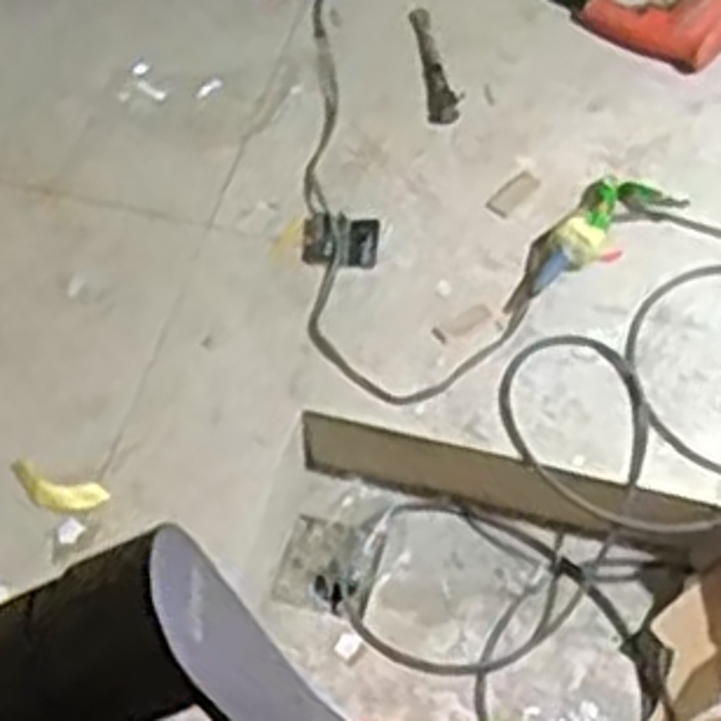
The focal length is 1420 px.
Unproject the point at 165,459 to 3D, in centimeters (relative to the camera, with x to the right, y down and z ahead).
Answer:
(-19.8, 10.0, 146.2)

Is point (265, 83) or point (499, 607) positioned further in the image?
point (265, 83)

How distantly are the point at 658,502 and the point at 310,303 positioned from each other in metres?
0.42

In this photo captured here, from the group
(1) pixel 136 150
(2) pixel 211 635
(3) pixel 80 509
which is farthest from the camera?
(1) pixel 136 150

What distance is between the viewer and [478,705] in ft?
4.70

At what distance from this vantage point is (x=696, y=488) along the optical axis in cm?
140.1

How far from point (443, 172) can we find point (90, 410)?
18.56 inches

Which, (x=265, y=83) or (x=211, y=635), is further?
(x=265, y=83)

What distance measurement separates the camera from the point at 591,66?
164.4 cm

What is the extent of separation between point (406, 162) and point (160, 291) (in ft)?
1.03

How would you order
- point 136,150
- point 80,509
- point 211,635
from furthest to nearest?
point 136,150 > point 80,509 > point 211,635

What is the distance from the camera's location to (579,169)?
1.61 metres

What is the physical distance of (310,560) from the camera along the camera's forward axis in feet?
5.04

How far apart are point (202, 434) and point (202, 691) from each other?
112.8cm

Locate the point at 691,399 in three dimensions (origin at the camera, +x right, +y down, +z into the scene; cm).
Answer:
(33.7, 3.9, 143.3)

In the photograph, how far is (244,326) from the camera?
1.52 metres

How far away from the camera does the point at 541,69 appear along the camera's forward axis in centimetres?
164.5

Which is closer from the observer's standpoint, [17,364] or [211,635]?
[211,635]

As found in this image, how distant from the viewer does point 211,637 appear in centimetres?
36.0

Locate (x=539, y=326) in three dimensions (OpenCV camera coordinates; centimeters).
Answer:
(18.9, -3.6, 148.8)

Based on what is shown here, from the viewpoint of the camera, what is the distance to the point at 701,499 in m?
1.39

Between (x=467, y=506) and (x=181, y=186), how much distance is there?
48.3 cm

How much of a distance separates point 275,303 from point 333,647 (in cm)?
36.3
